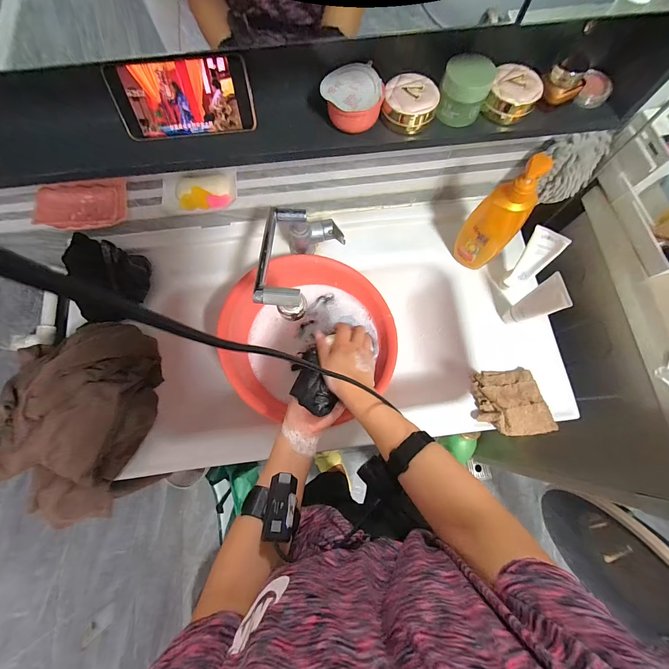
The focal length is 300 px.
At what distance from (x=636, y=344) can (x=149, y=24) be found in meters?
2.782

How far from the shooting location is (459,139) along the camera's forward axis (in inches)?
16.37

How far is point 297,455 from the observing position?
1.440 feet

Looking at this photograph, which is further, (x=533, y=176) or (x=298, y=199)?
(x=298, y=199)

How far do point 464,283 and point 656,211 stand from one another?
325 millimetres

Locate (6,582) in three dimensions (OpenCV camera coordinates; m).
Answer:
(-0.694, 0.525, 0.644)

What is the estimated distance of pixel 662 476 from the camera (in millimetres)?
546

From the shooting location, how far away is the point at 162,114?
39.3cm

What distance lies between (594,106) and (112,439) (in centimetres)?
91.2

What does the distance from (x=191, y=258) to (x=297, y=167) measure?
13.39 inches

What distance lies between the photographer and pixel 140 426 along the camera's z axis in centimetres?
54.9

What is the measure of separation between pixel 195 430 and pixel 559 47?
941 millimetres

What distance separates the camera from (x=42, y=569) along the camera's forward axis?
73.3 centimetres

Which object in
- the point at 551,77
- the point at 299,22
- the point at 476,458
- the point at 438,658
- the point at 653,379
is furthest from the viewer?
the point at 476,458

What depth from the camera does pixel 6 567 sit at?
25.34 inches

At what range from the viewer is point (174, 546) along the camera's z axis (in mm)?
1303

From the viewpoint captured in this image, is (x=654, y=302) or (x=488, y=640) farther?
(x=654, y=302)

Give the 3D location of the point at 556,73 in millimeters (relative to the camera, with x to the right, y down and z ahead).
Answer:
(287, -337, 393)

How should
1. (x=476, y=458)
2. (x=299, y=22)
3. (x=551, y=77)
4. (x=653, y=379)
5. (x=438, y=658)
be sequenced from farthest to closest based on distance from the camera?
(x=476, y=458), (x=299, y=22), (x=653, y=379), (x=551, y=77), (x=438, y=658)

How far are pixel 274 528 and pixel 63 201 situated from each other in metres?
0.649

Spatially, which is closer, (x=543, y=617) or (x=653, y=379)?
(x=543, y=617)

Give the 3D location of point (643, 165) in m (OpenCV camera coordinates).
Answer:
(0.504, -0.276, 0.497)

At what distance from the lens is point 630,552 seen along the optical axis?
2.733ft
